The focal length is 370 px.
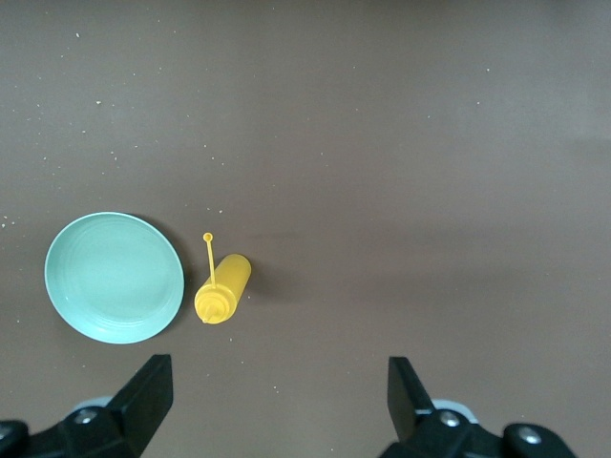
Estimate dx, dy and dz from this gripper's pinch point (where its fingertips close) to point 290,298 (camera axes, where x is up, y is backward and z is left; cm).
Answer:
(-4.4, -40.2, 1.6)

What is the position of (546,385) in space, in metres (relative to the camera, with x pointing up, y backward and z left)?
(-0.258, -0.607, -0.396)

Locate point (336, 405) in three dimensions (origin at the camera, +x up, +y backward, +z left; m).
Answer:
(-0.288, -0.603, -0.047)

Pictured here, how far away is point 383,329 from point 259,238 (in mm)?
241

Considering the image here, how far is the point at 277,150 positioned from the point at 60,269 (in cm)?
36.0

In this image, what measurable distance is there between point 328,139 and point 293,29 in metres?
0.155

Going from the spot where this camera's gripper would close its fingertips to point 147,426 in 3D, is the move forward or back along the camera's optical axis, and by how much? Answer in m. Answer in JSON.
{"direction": "back", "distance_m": 0.038}

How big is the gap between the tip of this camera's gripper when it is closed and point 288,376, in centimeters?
46.1

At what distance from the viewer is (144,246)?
0.539 metres

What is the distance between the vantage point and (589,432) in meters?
0.625

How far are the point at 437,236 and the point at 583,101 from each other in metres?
0.281

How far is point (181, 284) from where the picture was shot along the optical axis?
534mm

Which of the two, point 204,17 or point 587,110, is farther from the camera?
point 587,110

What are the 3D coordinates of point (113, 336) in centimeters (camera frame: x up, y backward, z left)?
(-15.9, -55.0, 29.2)

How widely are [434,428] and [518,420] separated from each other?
0.664 m

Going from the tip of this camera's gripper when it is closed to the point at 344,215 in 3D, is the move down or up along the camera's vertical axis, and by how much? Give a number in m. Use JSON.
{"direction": "up", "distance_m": 0.083}

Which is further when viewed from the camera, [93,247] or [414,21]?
[93,247]

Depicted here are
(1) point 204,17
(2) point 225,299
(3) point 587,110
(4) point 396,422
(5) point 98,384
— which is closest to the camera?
(4) point 396,422

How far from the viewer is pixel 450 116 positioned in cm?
52.4

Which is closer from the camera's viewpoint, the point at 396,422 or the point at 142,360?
the point at 396,422

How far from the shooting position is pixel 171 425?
60.2 cm

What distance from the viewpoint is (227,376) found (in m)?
0.588

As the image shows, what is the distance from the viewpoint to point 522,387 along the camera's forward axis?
607 millimetres

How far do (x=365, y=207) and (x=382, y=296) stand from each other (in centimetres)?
14.1

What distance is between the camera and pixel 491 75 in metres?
0.516

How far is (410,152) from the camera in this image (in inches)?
20.93

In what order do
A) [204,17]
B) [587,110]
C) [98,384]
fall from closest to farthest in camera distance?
[204,17] → [587,110] → [98,384]
